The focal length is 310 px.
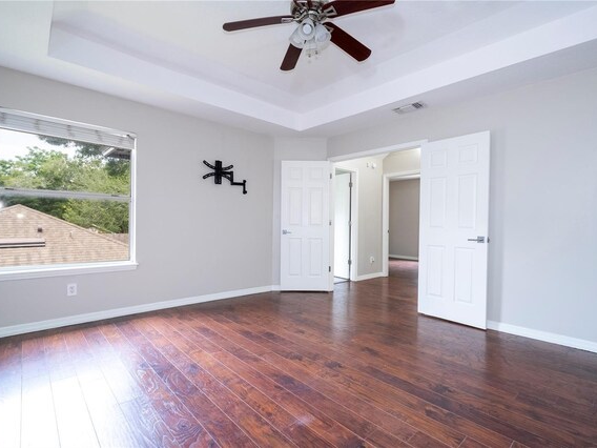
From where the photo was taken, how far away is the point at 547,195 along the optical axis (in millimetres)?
2916

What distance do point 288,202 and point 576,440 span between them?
4022 millimetres

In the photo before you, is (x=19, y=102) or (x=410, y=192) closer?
(x=19, y=102)

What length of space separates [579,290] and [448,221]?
1.30 metres

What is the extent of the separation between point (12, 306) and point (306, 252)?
3.45 m

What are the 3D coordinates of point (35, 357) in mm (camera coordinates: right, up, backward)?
(-2097, -1061, -2555)

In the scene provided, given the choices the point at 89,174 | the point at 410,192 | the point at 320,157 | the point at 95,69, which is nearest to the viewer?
the point at 95,69

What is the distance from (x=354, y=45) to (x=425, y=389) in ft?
8.21

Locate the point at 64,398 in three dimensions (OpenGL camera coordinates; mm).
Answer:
(-1448, -1080, -1981)

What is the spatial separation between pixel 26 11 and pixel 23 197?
5.70 feet

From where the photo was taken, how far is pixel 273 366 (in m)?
2.40

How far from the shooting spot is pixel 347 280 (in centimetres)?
593

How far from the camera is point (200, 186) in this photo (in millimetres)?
4254

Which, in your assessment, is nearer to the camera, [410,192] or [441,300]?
[441,300]

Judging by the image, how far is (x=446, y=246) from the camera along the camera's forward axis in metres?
3.55

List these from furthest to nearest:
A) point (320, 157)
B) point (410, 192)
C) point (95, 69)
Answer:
point (410, 192) → point (320, 157) → point (95, 69)

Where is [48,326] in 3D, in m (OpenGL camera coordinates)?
(-2.48, -1.02, -3.19)

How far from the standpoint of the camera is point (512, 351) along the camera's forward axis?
8.78 feet

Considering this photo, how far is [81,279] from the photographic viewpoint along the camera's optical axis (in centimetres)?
338

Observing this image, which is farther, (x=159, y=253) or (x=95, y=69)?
(x=159, y=253)

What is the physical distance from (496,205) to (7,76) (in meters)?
4.94

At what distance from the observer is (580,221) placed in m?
2.73

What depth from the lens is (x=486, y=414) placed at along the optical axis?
5.86ft
